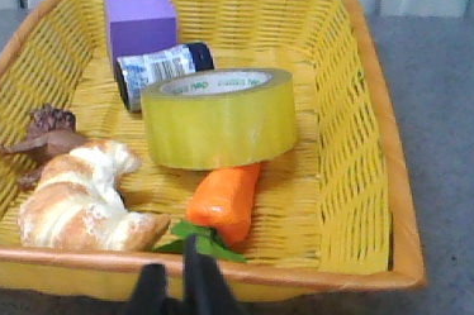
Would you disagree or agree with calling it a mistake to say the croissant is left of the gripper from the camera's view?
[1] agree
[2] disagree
2
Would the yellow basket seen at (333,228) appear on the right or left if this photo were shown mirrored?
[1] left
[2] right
1
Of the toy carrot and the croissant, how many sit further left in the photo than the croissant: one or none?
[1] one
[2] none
2
